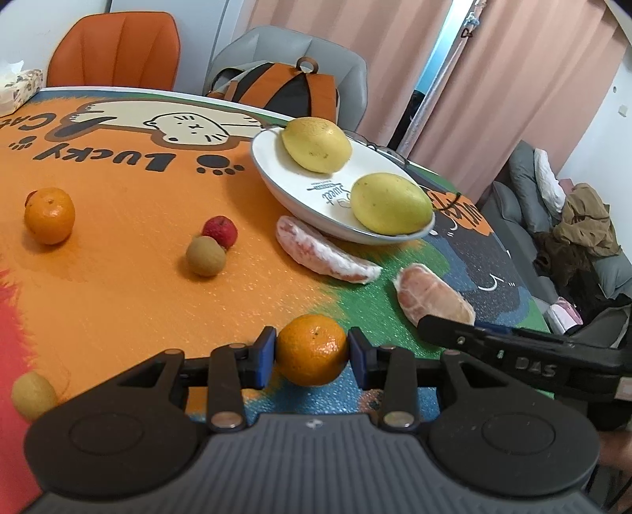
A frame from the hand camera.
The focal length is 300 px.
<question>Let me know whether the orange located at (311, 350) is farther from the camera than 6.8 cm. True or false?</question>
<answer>True</answer>
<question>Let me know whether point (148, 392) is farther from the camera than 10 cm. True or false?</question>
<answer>False</answer>
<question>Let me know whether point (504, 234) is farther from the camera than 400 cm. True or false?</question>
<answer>False</answer>
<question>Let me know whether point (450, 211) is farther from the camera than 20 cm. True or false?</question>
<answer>True</answer>
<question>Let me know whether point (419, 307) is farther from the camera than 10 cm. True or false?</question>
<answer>True</answer>
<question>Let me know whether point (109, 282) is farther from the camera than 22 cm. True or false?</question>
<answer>False</answer>
